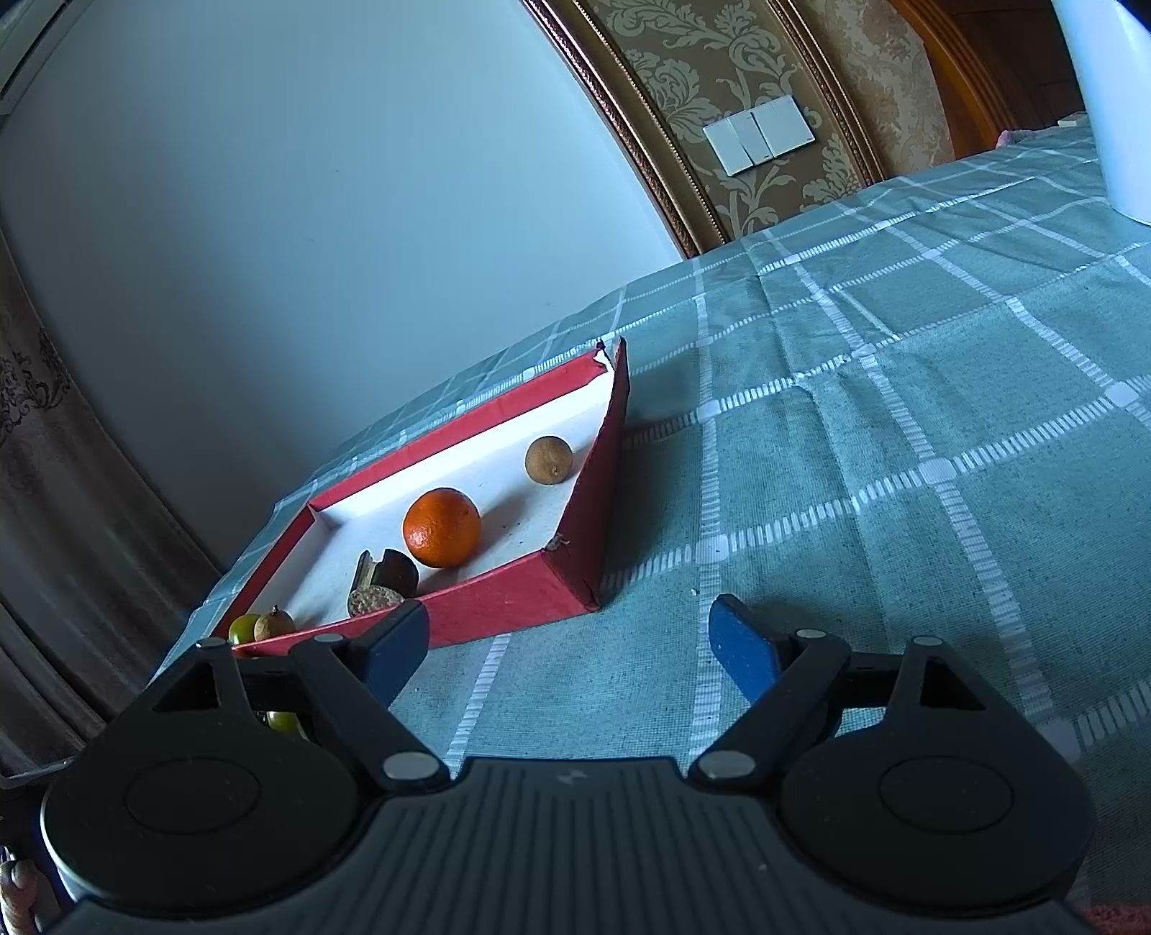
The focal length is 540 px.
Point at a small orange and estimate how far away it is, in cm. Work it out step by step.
Pixel: (441, 523)
Edges: (442, 487), (442, 567)
Size in the image = 567 - 487 = 80 px
Real size ≈ 4.2 cm
Depth = focal length · real size / size in the image = 540 · 4.2 / 80 = 28.4 cm
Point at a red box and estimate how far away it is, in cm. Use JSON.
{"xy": [553, 546], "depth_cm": 18.8}
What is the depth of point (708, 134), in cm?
68.5
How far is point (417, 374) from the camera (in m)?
0.94
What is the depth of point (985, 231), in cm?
26.5
